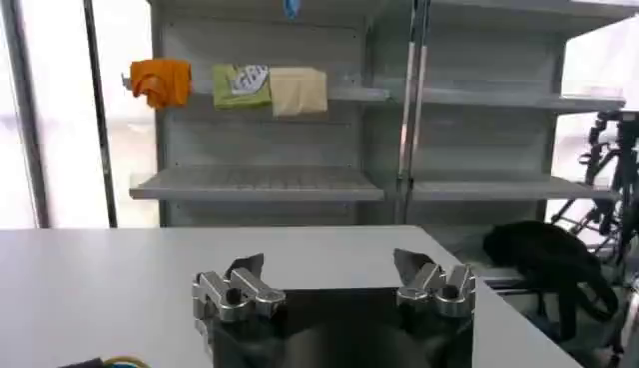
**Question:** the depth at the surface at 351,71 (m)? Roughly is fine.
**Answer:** 1.5 m

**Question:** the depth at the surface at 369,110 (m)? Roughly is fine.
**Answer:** 1.5 m

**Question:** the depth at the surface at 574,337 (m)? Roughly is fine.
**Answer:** 1.2 m

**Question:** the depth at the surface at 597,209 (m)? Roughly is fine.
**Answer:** 1.8 m

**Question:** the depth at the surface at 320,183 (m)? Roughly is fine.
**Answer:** 1.3 m

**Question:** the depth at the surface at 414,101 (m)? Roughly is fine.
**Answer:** 1.1 m

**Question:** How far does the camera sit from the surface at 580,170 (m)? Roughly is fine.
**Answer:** 1.8 m

